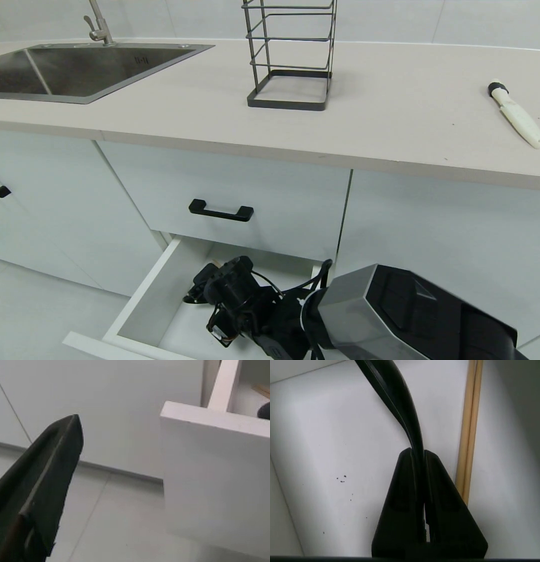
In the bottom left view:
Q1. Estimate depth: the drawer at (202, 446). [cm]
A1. The drawer at (202, 446) appears at a camera distance of 26.1 cm.

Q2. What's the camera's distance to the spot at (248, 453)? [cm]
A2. The camera sees the spot at (248, 453) at a depth of 24.9 cm.

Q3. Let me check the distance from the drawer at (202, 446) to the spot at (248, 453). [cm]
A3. Between the drawer at (202, 446) and the spot at (248, 453), the distance is 3.6 cm.

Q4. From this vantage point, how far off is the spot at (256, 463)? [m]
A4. The estimated depth of the spot at (256, 463) from the camera is 0.257 m.

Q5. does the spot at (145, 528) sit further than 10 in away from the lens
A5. yes

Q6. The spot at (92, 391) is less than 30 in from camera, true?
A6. yes

